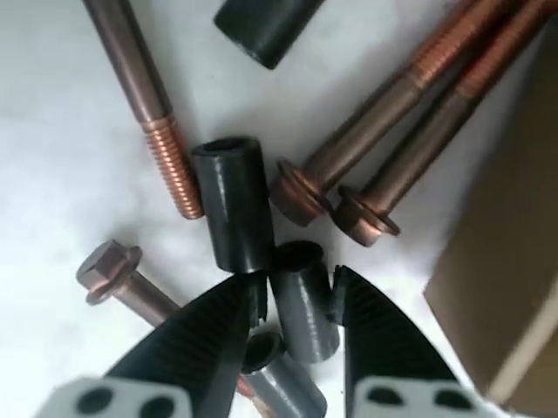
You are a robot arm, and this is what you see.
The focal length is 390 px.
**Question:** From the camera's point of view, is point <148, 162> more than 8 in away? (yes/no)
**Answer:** No

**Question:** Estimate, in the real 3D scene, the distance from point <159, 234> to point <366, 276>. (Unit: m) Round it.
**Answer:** Approximately 0.07 m

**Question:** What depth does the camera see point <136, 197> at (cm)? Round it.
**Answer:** Approximately 12 cm

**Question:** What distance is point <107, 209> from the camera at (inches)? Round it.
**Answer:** Approximately 5 in

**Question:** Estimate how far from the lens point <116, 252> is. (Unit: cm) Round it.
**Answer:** Approximately 12 cm

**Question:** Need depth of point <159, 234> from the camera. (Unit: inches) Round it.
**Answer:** Approximately 5 in

